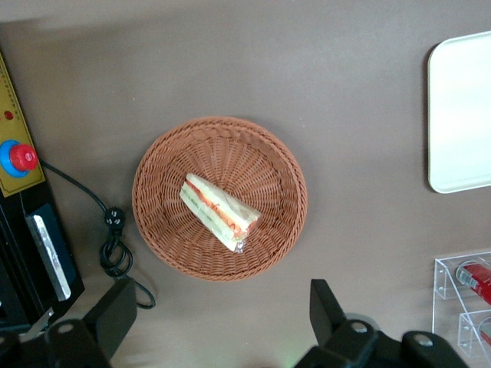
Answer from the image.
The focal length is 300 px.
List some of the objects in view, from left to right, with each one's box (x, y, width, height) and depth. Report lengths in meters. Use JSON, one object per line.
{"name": "brown wicker basket", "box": [133, 117, 174, 164], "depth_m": 0.519}
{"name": "wrapped sandwich", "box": [180, 173, 81, 80], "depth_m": 0.450}
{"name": "white tray", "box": [428, 31, 63, 162], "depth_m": 0.498}
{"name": "clear acrylic rack", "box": [432, 251, 59, 117], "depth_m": 0.646}

